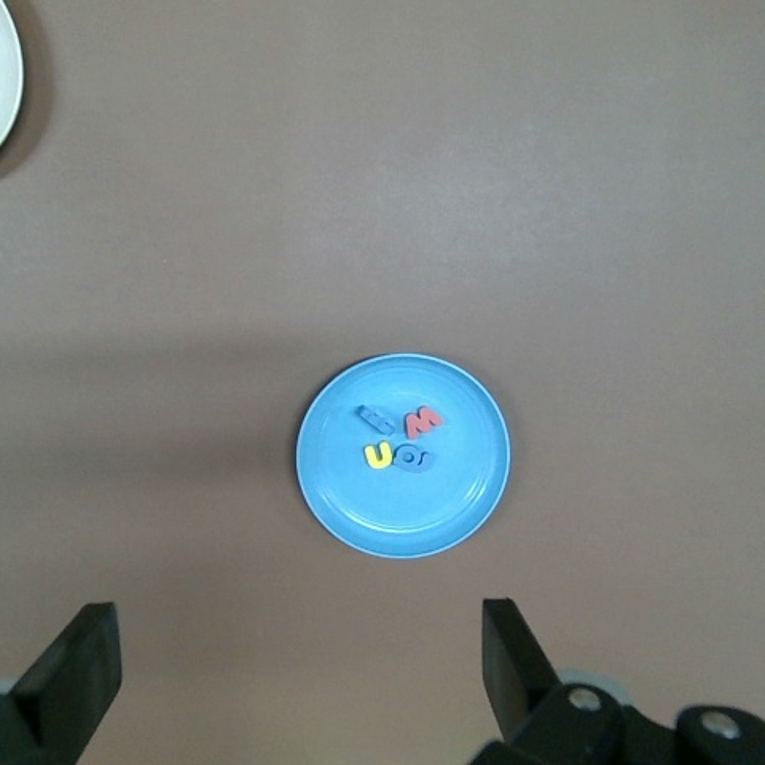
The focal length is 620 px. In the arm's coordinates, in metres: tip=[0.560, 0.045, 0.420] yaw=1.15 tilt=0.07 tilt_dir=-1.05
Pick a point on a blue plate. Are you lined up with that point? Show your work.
Blue plate: at (415, 506)
Going straight down, the gripper lands at: (344, 374)
Offset right in the image ≈ 0.066 m
Offset up in the image ≈ -0.133 m
Image right, in the arm's axes = (cos(yaw), sin(yaw)) = (cos(1.15), sin(1.15)) = (0.408, 0.913)
Image up, in the arm's axes = (-sin(yaw), cos(yaw)) = (-0.913, 0.408)
Move = offset right × image right + offset up × image up = 0.066 × (0.408, 0.913) + (-0.133) × (-0.913, 0.408) = (0.148, 0.006) m
Goal = tip + move = (0.560, 0.045) + (0.148, 0.006) = (0.708, 0.051) m
Distance to move = √(0.148² + 0.006²) = 0.148 m
Lined up (within 0.02 m)? 0.148 ≥ 0.02, so no
